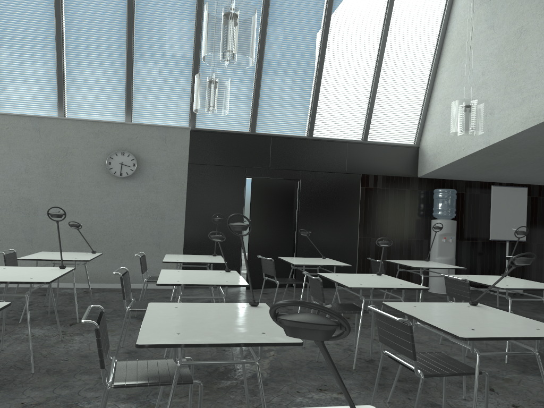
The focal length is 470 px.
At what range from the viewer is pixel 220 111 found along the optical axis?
506cm

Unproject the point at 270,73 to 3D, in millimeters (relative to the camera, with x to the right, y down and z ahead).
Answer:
(-21, -2099, 7582)

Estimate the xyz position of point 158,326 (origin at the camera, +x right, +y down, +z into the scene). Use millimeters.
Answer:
(-534, 574, 2209)

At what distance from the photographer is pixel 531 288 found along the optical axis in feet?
13.6

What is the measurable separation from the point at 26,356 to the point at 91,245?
3.47 m

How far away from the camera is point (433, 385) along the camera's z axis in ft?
11.4

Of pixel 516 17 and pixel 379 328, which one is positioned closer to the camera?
pixel 379 328

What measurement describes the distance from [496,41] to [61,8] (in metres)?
6.17

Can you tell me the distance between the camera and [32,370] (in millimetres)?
3374

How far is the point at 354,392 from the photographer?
3271 mm

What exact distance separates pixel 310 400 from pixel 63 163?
549 centimetres

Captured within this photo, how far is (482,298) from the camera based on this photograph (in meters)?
7.65

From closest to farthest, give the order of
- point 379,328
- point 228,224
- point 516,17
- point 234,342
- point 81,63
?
point 234,342
point 228,224
point 379,328
point 516,17
point 81,63

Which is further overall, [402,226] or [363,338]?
[402,226]

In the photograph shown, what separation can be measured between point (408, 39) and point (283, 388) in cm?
639

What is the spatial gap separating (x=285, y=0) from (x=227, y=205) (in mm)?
3348

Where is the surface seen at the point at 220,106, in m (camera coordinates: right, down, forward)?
(-0.52, -0.99, 4.77)

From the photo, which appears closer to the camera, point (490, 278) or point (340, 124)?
point (490, 278)

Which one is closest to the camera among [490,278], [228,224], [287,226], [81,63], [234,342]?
[234,342]

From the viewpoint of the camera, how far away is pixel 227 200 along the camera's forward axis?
7704mm

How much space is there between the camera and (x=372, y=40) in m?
7.72

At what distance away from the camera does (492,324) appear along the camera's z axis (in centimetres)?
255

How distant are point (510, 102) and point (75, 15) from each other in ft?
20.3
